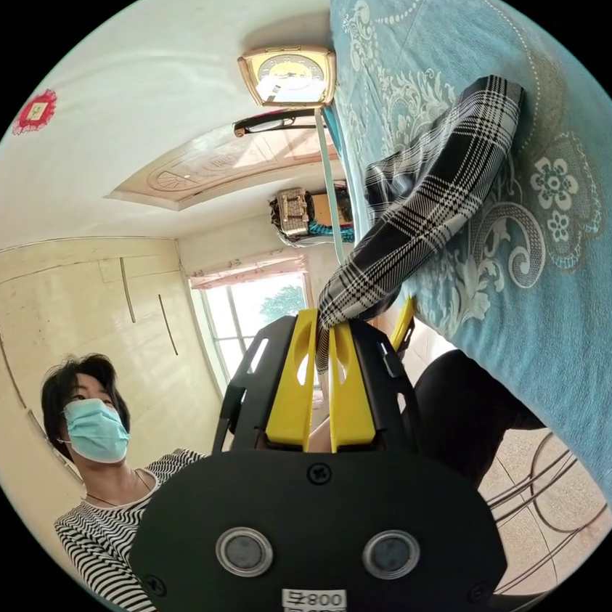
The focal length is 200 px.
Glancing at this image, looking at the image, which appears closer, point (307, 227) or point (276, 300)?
point (307, 227)

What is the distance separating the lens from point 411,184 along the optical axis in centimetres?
27.8

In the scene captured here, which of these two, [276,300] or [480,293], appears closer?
[480,293]

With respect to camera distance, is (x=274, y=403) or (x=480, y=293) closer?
(x=274, y=403)

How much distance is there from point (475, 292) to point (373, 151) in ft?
1.759

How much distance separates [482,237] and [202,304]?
4.826 metres

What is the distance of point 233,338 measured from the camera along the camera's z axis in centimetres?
448.2

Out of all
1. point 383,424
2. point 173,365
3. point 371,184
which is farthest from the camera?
point 173,365

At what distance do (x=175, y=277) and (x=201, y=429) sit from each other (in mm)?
3361

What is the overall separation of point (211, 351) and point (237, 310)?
4.015ft

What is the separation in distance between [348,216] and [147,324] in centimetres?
365.9

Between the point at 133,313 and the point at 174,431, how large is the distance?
7.677ft

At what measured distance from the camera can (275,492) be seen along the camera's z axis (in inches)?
1.49

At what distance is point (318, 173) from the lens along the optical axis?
7.222 ft

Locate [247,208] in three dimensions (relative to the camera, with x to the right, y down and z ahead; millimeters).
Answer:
(-959, -1600, 3076)

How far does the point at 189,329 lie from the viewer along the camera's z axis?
4.008 m

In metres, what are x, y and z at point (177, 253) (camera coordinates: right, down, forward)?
(-2.717, -1.131, 3.761)

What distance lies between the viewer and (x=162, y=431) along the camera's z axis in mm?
2744

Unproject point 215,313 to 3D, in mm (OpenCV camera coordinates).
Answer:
(-2067, 145, 4372)

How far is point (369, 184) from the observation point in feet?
1.391

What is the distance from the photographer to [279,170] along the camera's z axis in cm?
218.6

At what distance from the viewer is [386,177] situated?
35.7 centimetres

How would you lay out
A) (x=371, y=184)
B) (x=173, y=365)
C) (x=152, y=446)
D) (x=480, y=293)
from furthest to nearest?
(x=173, y=365), (x=152, y=446), (x=371, y=184), (x=480, y=293)
